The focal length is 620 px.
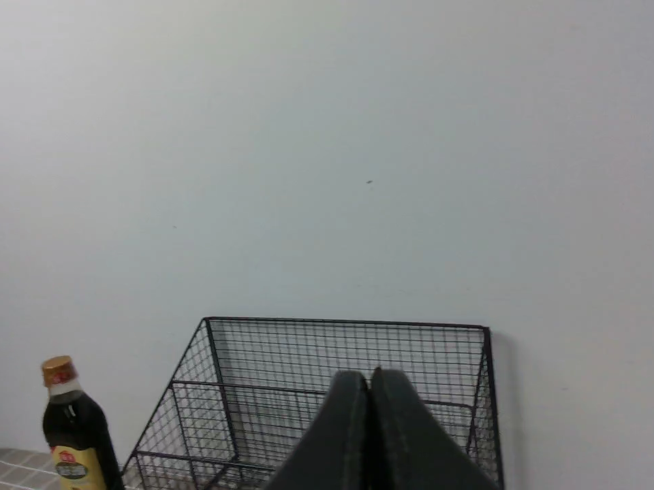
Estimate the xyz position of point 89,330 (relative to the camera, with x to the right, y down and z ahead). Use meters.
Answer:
(-0.336, 0.122, 0.891)

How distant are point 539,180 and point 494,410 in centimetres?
24.9

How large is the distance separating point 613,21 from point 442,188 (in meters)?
0.206

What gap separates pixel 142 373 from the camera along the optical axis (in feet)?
2.875

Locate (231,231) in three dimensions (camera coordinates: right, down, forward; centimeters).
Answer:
(-11.3, -1.6, 73.7)

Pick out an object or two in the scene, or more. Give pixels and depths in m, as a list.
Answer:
- rack (281, 381): 0.783 m

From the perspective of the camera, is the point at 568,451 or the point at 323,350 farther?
the point at 323,350

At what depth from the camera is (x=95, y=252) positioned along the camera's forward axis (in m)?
0.837

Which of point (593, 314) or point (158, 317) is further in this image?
point (158, 317)

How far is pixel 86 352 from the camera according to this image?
909 mm

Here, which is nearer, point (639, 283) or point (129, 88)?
point (639, 283)

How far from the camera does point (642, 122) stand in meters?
0.524

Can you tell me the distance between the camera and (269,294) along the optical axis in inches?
29.28

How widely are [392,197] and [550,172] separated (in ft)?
0.513

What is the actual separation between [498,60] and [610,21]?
94mm

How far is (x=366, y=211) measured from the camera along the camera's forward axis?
0.656 m

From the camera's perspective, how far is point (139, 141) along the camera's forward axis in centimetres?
75.1

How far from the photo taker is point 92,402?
0.703 meters
